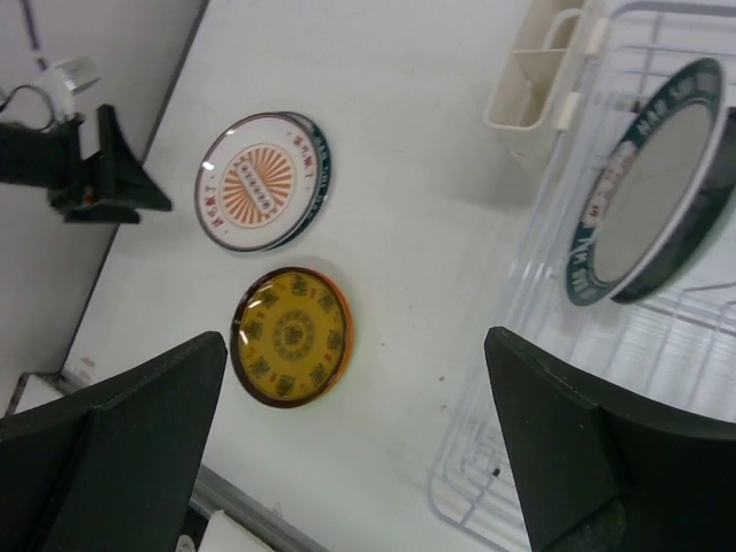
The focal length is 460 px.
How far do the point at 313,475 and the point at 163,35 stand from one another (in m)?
0.71

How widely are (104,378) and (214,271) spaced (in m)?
0.23

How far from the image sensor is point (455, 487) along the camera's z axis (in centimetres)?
42.5

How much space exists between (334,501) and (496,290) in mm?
273

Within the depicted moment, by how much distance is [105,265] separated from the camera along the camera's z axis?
672 millimetres

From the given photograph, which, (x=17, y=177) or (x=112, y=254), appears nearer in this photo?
(x=17, y=177)

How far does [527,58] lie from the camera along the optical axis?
0.33 m

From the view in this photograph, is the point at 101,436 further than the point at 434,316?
No

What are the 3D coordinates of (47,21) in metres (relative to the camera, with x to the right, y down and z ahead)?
(-0.424, -0.339, 0.591)

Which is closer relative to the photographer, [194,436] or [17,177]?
[194,436]

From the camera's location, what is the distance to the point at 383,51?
54.6cm

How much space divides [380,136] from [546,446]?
47.4 cm

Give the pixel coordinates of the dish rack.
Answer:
(690, 380)

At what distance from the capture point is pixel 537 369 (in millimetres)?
103

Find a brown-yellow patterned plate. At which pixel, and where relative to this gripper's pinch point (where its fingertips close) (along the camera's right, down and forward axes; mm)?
[292,336], offset (-80, 43, 349)

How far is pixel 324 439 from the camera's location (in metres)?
0.48

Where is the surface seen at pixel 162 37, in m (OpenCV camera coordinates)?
(-0.337, -0.393, 0.731)

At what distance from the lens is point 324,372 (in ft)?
1.54

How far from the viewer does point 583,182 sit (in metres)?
0.43

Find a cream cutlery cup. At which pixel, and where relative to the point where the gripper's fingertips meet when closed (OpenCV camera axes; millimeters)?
(538,81), offset (135, -171, 197)
